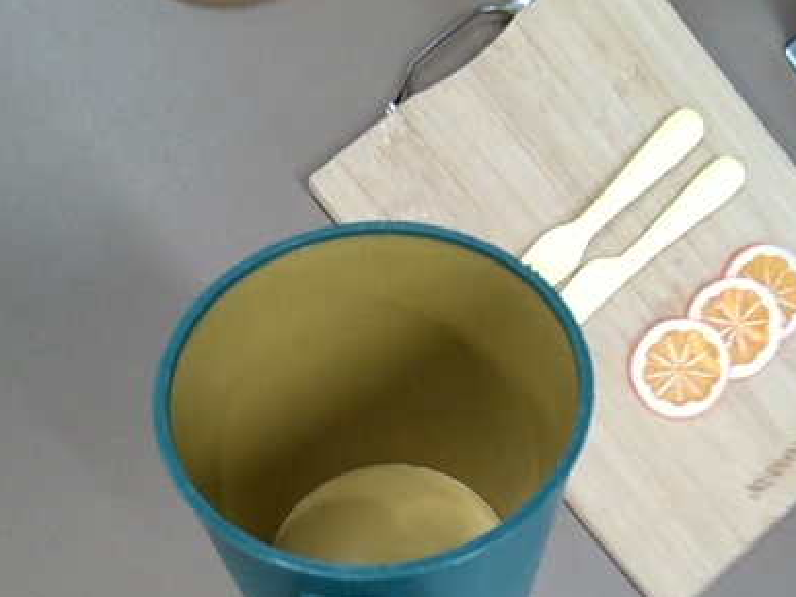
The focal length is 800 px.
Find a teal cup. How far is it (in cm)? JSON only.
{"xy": [375, 390], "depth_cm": 21.0}
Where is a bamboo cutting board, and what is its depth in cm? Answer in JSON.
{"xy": [498, 153], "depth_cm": 45.8}
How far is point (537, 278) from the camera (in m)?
0.162
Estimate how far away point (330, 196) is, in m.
0.445
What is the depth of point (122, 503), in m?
0.443
